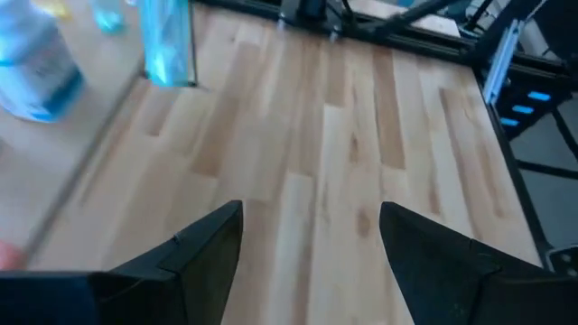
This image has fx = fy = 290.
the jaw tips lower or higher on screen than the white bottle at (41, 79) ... Lower
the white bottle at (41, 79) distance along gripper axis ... 3.9 in
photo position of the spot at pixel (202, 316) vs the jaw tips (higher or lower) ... Lower
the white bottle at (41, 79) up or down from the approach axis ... Up
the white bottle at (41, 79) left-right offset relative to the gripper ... Left by 6.8 in
